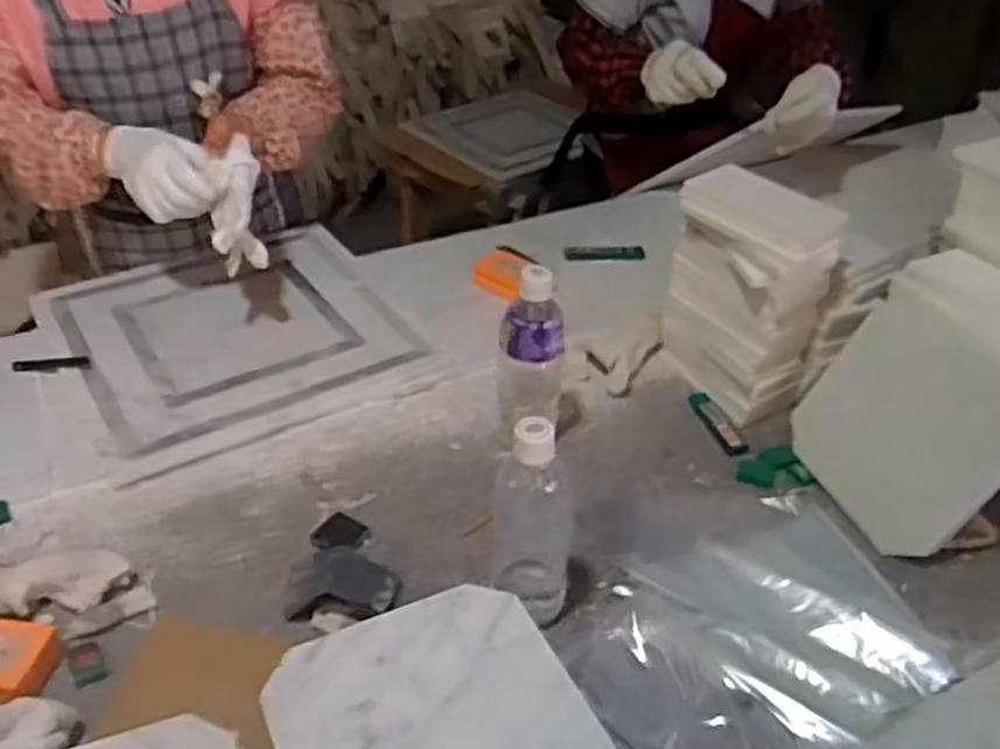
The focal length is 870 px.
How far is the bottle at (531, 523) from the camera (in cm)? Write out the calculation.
Edges: (544, 416), (538, 626)
Physical size ≈ 17.0 cm
Apparent size = √((544 - 538)² + (626 - 416)²) = 210 px
Distance from the camera = focal length × physical size / apparent size = 870 × 17.0 / 210 = 70.4 cm
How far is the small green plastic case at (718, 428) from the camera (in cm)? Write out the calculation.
Edges: (692, 393), (743, 455)
Physical size ≈ 8.8 cm
Apparent size = √((743 - 692)² + (455 - 393)²) = 80 px
Distance from the camera = focal length × physical size / apparent size = 870 × 8.8 / 80 = 95.7 cm
